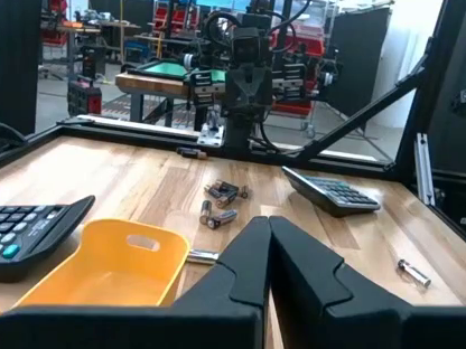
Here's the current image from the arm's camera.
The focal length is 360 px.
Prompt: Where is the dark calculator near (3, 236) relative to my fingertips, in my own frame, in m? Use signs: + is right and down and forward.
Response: [-0.244, 0.127, 0.216]

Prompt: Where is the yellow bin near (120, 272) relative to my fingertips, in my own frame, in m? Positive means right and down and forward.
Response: [-0.129, 0.163, 0.209]

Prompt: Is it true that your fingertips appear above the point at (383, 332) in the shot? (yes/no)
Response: yes

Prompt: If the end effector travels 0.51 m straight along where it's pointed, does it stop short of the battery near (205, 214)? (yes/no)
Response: no

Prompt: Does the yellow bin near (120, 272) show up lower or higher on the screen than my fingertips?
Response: lower

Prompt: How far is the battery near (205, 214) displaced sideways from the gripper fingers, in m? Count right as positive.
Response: -0.059

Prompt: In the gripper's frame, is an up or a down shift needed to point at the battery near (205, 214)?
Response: down

